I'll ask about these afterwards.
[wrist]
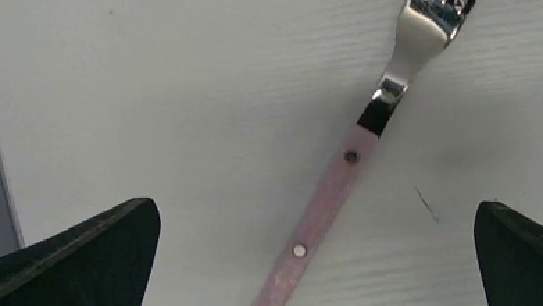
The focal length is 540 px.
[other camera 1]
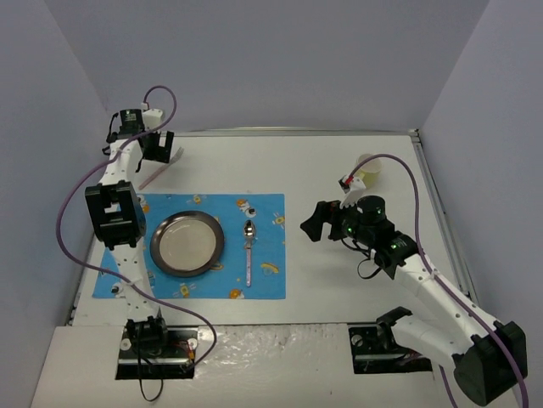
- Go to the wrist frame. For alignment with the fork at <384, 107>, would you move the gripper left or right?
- right
